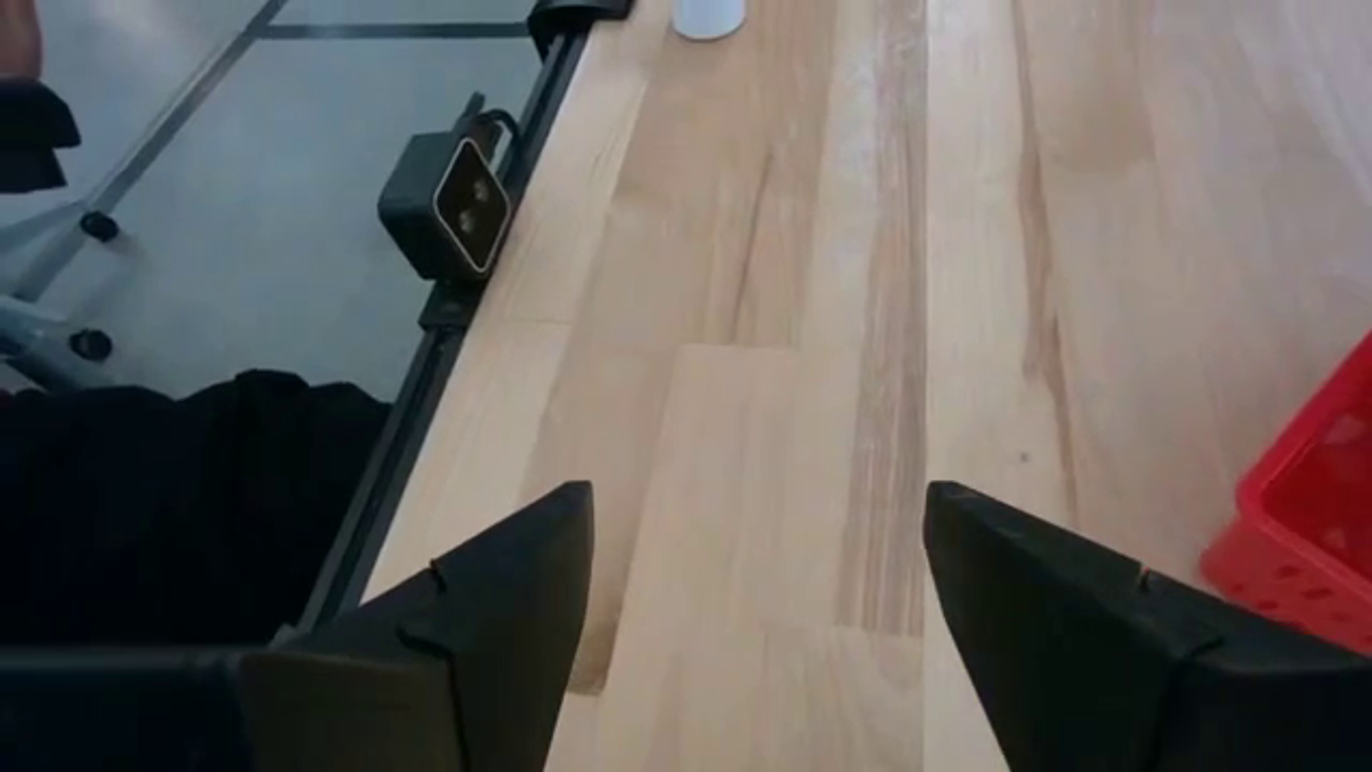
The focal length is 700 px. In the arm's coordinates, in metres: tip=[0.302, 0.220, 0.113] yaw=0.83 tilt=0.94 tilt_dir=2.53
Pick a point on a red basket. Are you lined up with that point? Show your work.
Red basket: pixel (1289, 558)
Going straight down, the gripper lands at: (792, 663)
Offset right in the image ≈ 0.119 m
Offset up in the image ≈ 0.010 m
Image right, in the arm's axes = (cos(yaw), sin(yaw)) = (cos(0.83), sin(0.83)) = (0.675, 0.738)
Image up, in the arm's axes = (-sin(yaw), cos(yaw)) = (-0.738, 0.675)
Move = offset right × image right + offset up × image up = 0.119 × (0.675, 0.738) + 0.010 × (-0.738, 0.675) = (0.073, 0.095) m
Goal = tip + move = (0.302, 0.220) + (0.073, 0.095) = (0.375, 0.315) m
Length of the move = √(0.073² + 0.095²) = 0.120 m
Lined up (within 0.02 m)? 0.120 ≥ 0.02, so no
